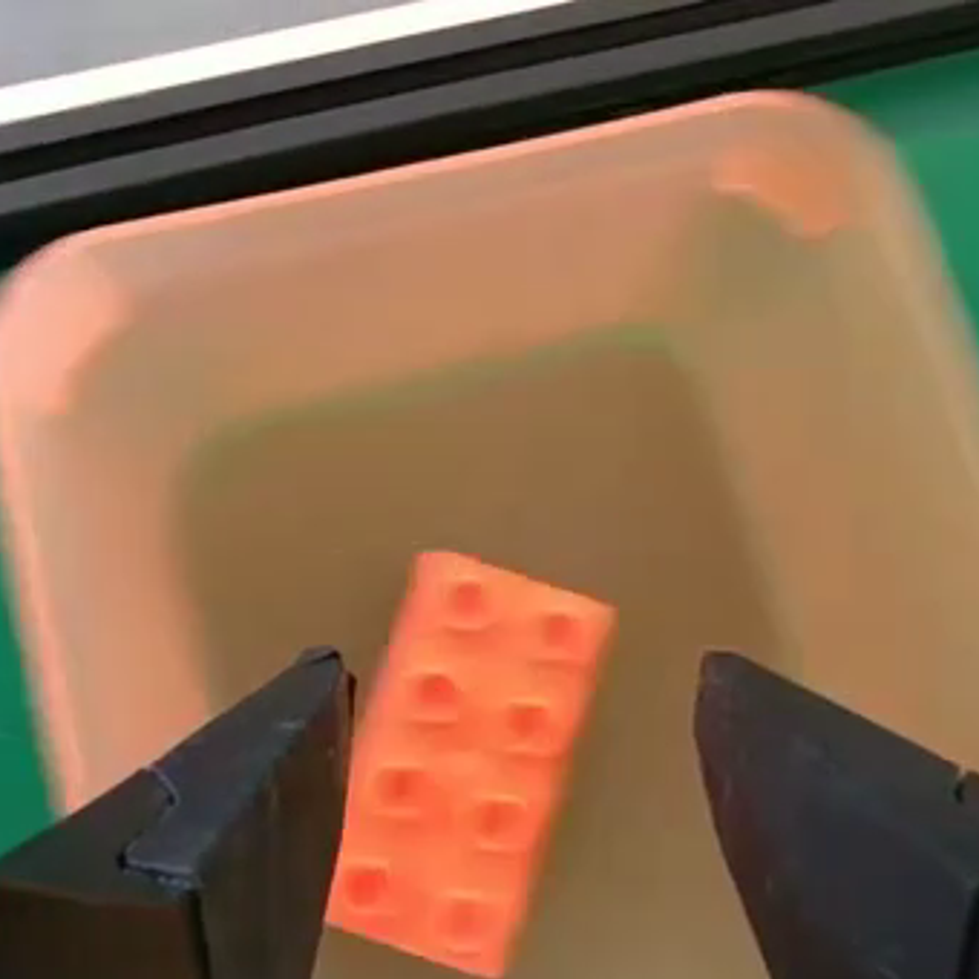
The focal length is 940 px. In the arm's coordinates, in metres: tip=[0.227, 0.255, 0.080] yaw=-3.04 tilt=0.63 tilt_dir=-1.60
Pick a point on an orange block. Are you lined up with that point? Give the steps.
Orange block: pixel (482, 689)
Where the gripper would land if lowered straight down: (474, 722)
Gap right in the picture ≈ 0.002 m
Gap up in the picture ≈ 0.006 m
Picture right, in the arm's axes = (cos(yaw), sin(yaw)) = (cos(-3.04), sin(-3.04)) = (-0.995, -0.101)
Picture up, in the arm's axes = (-sin(yaw), cos(yaw)) = (0.101, -0.995)
Move = gap right · picture right + gap up · picture up = 0.002 · (-0.995, -0.101) + 0.006 · (0.101, -0.995) = (-0.001, -0.006) m
New position = tip + move = (0.227, 0.255) + (-0.001, -0.006) = (0.226, 0.249) m
Distance to move = √((-0.001)² + (-0.006)²) = 0.006 m
Lined up (within 0.02 m)? 0.006 < 0.02, so yes
